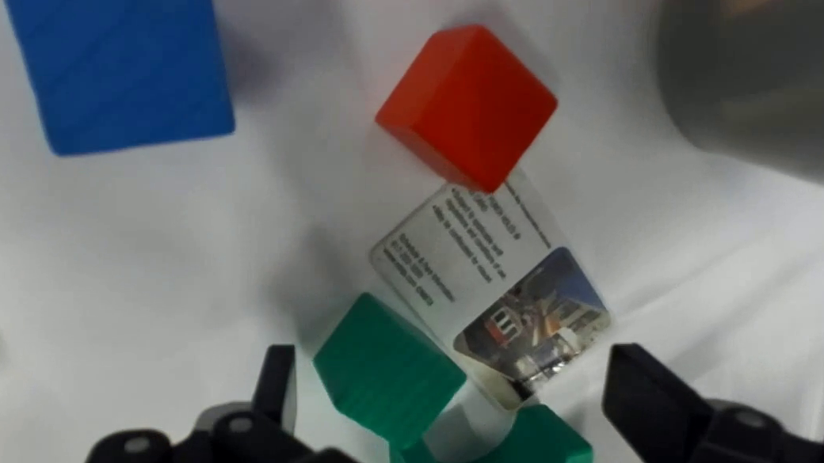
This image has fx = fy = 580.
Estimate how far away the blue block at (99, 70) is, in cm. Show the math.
True size ≈ 3.0 cm
Edge pixels: (29, 80), (222, 53)
Size in pixels = sqrt((222 - 29)^2 + (80 - 53)^2) = 195 px
Depth = focal length * true size / size in pixels = 580 * 3.0 / 195 = 8.9 cm
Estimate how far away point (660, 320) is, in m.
0.212
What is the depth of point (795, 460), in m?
0.110
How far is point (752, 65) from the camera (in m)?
0.143
